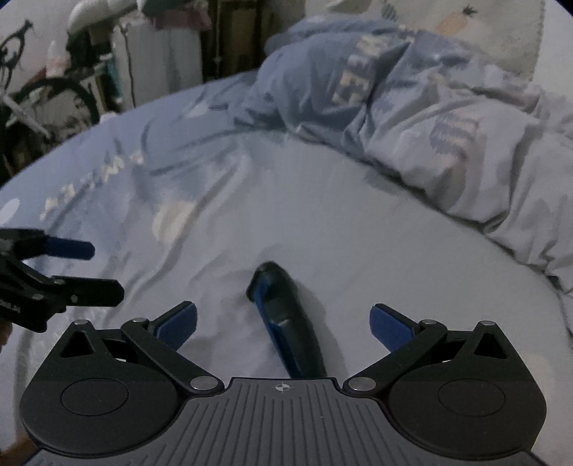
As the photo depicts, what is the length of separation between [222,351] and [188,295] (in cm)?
8.1

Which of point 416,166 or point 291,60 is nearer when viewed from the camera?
point 416,166

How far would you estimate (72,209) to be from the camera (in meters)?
0.386

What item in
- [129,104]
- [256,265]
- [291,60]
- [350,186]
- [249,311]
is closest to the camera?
[249,311]

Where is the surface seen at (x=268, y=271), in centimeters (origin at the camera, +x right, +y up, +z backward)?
(-1.7, -3.3, -28.0)

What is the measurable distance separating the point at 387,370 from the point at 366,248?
1.028ft

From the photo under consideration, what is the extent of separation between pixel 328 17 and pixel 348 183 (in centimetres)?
79.3

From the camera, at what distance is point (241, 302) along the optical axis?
0.303 m

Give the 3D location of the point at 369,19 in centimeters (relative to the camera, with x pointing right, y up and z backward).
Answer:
(28.3, 74.3, -64.4)

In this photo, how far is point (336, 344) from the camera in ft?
0.906

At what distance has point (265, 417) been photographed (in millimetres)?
46

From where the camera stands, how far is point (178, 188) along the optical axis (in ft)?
1.393

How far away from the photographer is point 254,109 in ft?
1.773

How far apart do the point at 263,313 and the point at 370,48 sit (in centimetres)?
57.1

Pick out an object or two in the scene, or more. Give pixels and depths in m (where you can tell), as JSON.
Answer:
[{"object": "bicycle", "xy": [36, 96]}, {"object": "shaver", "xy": [286, 322], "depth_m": 0.254}, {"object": "white cabinet", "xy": [161, 60], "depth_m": 0.819}]

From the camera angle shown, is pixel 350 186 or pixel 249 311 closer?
pixel 249 311

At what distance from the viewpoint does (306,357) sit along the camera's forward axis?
23.4cm

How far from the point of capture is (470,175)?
359 millimetres
